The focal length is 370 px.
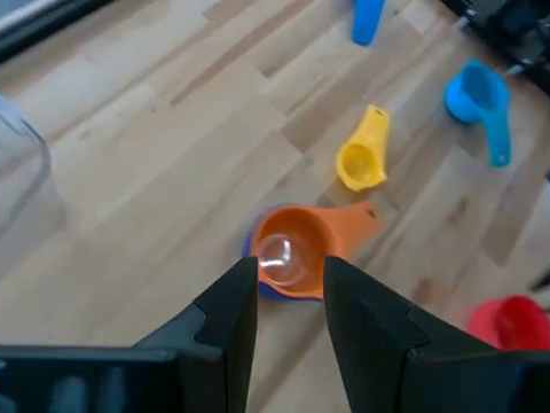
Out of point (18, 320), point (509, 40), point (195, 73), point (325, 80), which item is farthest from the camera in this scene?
point (509, 40)

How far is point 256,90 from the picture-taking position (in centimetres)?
43.0

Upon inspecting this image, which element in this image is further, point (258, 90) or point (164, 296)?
point (258, 90)

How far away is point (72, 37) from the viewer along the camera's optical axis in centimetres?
38.4

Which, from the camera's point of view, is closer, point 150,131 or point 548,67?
point 150,131

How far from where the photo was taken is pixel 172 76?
40.4 centimetres

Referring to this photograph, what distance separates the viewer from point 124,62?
39.2 cm

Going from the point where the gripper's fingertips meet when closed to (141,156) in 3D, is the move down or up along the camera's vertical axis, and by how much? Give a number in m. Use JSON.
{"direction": "up", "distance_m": 0.070}

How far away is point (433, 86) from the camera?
1.695 feet

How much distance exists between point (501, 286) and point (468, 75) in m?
0.27

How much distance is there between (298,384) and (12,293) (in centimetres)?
26.1

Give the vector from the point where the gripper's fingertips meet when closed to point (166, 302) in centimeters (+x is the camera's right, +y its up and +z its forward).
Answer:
(-10.4, -6.6, 22.0)

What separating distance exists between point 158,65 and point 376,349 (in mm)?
406

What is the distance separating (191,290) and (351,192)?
0.675 feet

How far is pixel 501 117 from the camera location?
1.553 feet

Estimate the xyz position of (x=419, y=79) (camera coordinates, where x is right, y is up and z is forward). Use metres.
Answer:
(0.198, 0.173, 0.514)

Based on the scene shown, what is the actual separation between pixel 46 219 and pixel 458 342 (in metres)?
0.35

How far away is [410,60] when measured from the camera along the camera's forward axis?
52.0 cm

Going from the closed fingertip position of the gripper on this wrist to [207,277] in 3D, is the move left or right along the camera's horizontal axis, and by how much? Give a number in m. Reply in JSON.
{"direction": "left", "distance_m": 0.070}

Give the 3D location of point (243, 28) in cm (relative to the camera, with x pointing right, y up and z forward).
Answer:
(-3.9, 21.8, 45.4)

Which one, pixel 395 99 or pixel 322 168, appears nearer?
pixel 322 168

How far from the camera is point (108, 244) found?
1.085ft

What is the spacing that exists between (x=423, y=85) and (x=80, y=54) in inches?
16.78

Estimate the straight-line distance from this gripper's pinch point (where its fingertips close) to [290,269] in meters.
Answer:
0.25

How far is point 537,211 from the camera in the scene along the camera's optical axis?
1.634ft

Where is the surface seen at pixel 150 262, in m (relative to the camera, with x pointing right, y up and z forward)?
(-0.115, -0.051, 0.337)

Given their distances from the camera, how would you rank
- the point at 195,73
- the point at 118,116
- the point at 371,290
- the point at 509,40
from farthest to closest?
the point at 509,40
the point at 195,73
the point at 118,116
the point at 371,290
